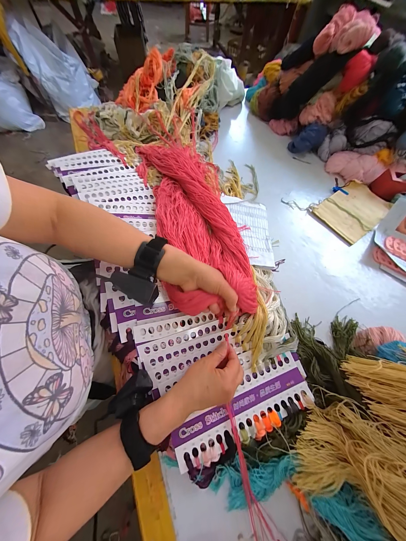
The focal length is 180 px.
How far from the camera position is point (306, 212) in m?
0.534

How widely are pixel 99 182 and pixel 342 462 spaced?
0.666 m

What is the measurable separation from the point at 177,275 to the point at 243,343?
0.587 ft

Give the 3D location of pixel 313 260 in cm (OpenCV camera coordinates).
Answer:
(28.8, -2.5, 46.4)

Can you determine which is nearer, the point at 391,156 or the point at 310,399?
the point at 310,399

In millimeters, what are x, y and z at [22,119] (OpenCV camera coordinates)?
(-1644, -1377, 1621)

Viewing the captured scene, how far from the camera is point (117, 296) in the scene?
305mm

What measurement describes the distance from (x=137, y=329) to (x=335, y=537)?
1.288 feet

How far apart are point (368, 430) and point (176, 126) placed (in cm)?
81.3

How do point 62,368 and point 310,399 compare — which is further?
point 310,399

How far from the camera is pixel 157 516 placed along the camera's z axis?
10.35 inches

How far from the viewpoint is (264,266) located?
16.18 inches

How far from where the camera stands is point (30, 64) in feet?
4.810

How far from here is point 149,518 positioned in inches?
10.26

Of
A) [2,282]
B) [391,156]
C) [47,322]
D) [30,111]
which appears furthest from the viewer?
[30,111]

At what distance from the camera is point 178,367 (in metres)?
0.307

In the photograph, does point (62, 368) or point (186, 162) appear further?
point (186, 162)

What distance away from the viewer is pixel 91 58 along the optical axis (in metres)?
1.667

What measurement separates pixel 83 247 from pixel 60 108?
2398mm

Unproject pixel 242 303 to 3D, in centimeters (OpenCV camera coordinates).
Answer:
(6.6, 5.4, 29.2)

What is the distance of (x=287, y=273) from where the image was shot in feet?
1.462

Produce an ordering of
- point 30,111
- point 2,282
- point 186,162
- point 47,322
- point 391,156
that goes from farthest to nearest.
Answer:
1. point 30,111
2. point 391,156
3. point 186,162
4. point 47,322
5. point 2,282

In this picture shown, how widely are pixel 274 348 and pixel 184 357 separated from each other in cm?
16.8
